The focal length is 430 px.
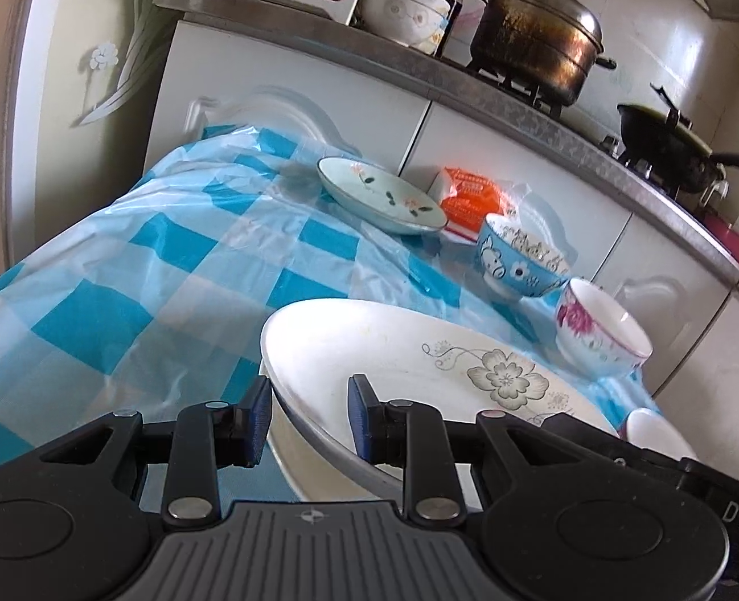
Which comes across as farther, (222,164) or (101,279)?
(222,164)

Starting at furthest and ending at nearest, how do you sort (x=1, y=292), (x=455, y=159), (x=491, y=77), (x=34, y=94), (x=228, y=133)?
1. (x=491, y=77)
2. (x=455, y=159)
3. (x=228, y=133)
4. (x=34, y=94)
5. (x=1, y=292)

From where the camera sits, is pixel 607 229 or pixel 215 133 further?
pixel 607 229

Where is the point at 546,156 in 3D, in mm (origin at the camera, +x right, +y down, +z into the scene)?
(263, -202, 550)

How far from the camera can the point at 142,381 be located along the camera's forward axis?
0.574 ft

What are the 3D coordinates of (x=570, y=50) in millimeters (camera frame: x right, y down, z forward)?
(371, -428, 586)

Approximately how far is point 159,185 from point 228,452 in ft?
0.983

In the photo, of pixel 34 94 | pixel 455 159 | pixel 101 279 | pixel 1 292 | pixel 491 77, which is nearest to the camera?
pixel 1 292

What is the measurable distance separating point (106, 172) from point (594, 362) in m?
0.755

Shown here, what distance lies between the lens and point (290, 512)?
59 mm

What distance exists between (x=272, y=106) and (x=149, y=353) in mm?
453

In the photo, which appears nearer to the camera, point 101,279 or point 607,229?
point 101,279

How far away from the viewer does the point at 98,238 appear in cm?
23.5

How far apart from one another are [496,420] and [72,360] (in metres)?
0.182

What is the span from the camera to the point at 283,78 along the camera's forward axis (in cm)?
51.1

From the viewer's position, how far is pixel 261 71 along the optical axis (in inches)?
19.88

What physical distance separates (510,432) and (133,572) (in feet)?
0.264

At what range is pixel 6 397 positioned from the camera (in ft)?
0.417

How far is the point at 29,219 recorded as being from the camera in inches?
15.74

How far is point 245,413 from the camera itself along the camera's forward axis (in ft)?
0.322

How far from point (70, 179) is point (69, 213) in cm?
6.3

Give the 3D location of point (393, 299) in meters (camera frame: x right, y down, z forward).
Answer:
(0.019, -0.001, 0.341)

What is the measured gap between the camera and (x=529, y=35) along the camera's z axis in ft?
1.929
